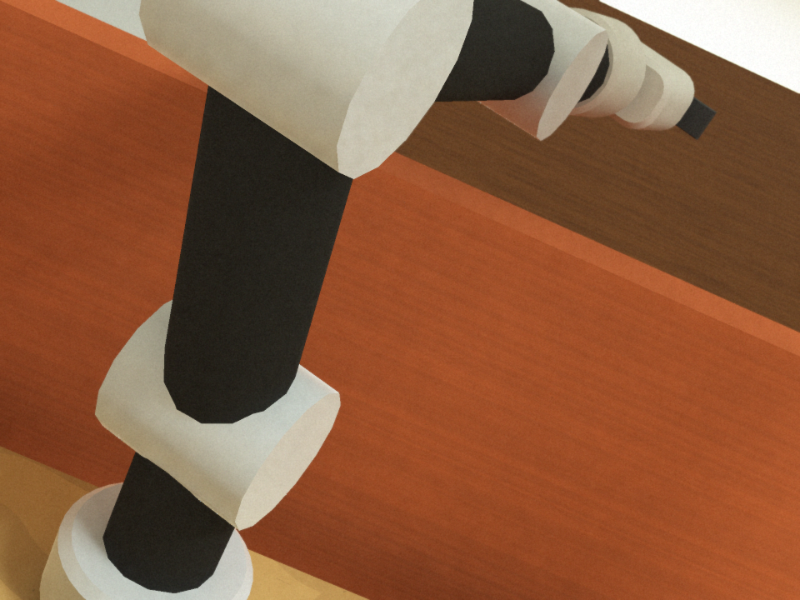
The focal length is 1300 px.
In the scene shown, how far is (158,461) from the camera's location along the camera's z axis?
17.03 inches

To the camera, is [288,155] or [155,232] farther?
[155,232]

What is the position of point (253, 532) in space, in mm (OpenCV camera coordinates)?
(-67, 106, 595)

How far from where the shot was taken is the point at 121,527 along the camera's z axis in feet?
1.510

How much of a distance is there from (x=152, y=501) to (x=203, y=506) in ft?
0.058

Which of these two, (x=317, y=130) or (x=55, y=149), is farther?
(x=55, y=149)

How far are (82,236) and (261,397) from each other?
15.5 centimetres

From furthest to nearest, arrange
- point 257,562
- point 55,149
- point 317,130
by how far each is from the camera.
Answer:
point 257,562 → point 55,149 → point 317,130

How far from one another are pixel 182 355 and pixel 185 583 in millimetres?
107

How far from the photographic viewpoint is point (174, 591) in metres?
0.467

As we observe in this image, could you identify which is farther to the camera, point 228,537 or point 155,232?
point 155,232

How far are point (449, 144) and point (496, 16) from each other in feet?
8.526

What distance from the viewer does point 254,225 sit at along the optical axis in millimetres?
351

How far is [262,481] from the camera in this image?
425mm

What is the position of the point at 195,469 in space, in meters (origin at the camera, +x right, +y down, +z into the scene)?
(-0.066, 0.055, 0.423)

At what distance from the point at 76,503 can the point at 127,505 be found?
0.134 feet

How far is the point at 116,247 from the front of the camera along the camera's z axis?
52.9 cm

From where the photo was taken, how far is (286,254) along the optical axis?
361mm

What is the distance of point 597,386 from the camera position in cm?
52.9

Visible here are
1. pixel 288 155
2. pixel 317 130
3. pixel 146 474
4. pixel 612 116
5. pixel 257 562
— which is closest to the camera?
pixel 317 130

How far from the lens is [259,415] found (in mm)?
417

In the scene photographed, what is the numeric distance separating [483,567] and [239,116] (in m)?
0.317

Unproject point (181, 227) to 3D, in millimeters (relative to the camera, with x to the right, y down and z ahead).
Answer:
(-87, -29, 520)
